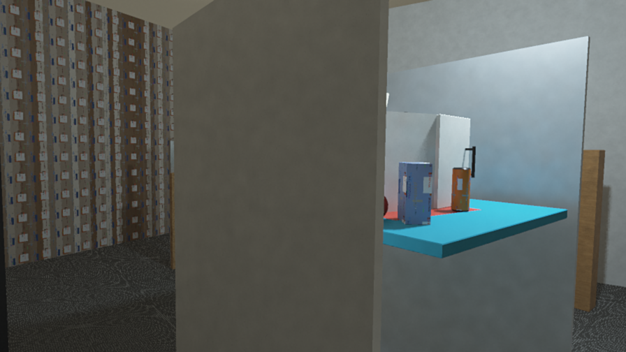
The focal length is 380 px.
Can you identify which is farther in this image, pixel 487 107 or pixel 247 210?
pixel 487 107

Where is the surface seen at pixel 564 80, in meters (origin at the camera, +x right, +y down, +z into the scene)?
(0.855, -0.325, 1.281)

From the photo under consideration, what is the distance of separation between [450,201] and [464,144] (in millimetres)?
208

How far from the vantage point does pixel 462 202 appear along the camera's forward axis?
113.5 cm

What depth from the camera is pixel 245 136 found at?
0.879m

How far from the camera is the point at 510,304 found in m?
1.440

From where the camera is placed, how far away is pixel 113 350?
1.935 meters

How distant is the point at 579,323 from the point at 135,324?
8.864 feet

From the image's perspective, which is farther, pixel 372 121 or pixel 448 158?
pixel 448 158

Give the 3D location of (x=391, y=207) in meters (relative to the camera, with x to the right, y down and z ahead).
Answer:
(0.235, 0.095, 1.127)

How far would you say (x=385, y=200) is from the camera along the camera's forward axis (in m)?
0.969

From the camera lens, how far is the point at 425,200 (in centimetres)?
92.5

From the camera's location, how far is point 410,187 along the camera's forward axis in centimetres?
92.4

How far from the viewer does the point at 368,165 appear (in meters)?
0.593

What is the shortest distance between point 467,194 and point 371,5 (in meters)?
0.745

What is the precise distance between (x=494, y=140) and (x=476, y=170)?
137 mm

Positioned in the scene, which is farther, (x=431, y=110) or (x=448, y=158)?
(x=431, y=110)
